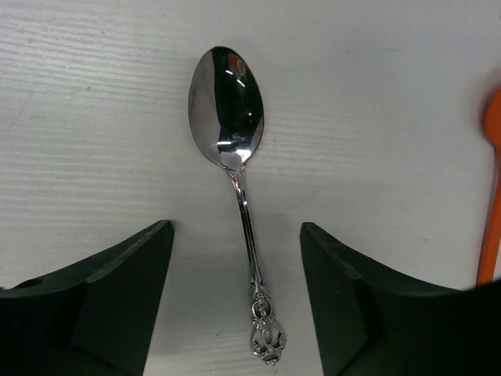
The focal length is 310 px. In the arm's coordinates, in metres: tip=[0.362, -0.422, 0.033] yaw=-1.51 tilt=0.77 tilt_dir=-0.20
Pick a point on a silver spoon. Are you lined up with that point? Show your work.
Silver spoon: at (226, 102)
Going straight down, the gripper lands at: (234, 226)
Offset right in the image ≈ -0.008 m
Offset up in the image ≈ 0.057 m
Image right, in the arm's axes = (cos(yaw), sin(yaw)) = (cos(-1.51), sin(-1.51)) = (0.061, -0.998)
Image up, in the arm's axes = (-sin(yaw), cos(yaw)) = (0.998, 0.061)
Move = offset right × image right + offset up × image up = -0.008 × (0.061, -0.998) + 0.057 × (0.998, 0.061) = (0.056, 0.011) m
Goal = tip + move = (0.362, -0.422) + (0.056, 0.011) = (0.418, -0.411) m
Length of the move = √(0.056² + 0.011²) = 0.057 m
Lined up (within 0.02 m)? 0.057 ≥ 0.02, so no
